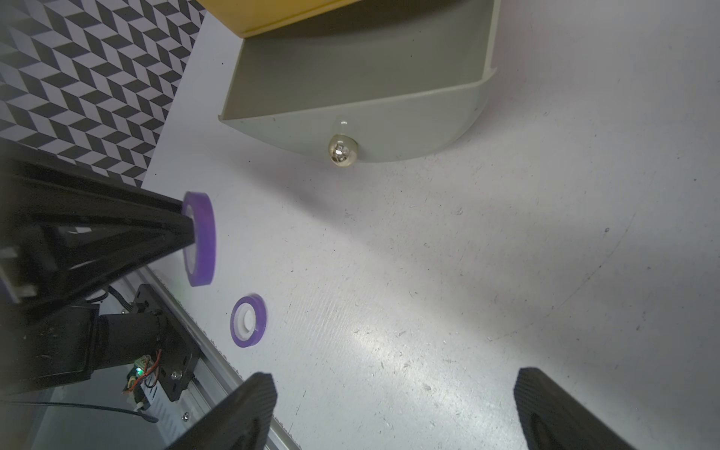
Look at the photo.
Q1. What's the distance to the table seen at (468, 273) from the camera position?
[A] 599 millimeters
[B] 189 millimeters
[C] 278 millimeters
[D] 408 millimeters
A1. B

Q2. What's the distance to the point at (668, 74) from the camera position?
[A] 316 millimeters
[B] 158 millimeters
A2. B

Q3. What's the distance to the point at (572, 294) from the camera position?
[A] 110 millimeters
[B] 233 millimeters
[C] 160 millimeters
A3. C

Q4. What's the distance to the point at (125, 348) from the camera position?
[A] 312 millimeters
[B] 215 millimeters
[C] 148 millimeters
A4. A

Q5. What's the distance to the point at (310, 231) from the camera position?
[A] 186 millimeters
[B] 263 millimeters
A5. B

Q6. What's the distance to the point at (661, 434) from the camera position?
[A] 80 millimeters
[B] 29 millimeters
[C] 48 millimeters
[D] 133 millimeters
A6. D

